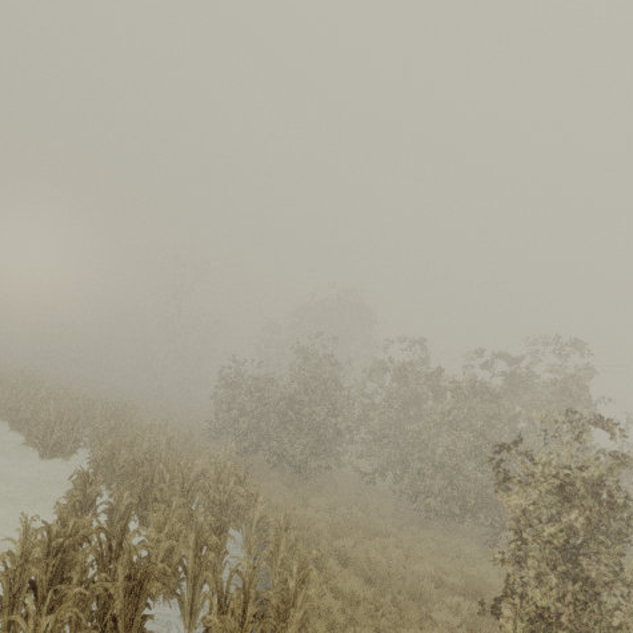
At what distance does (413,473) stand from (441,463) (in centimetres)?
239

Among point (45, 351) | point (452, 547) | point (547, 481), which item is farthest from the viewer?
point (45, 351)

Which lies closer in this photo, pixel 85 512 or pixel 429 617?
pixel 429 617

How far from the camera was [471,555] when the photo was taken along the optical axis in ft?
43.7

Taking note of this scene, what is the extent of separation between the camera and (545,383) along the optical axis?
1626cm

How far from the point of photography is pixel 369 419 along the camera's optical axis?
64.8 feet

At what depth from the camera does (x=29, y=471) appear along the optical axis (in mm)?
13979

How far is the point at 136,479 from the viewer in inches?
459

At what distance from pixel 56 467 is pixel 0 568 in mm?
7675

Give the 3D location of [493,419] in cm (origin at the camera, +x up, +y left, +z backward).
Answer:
(-342, -574, -1473)

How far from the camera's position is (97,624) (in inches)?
226

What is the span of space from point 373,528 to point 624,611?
8.04m

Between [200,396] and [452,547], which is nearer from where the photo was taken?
[452,547]

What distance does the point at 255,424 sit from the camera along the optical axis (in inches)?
801

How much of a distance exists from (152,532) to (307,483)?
11.4 m

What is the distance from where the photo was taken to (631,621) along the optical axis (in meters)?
5.73

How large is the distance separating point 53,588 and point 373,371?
52.1 ft

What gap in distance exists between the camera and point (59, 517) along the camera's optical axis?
735 centimetres

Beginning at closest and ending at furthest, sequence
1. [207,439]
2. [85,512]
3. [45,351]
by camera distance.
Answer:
1. [85,512]
2. [207,439]
3. [45,351]

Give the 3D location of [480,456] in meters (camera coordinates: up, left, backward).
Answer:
(-4.78, -5.46, -15.11)

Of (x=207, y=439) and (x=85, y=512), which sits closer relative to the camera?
(x=85, y=512)

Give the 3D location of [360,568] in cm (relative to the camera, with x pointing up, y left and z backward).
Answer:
(-565, -93, -970)

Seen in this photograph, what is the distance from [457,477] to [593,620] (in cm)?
828
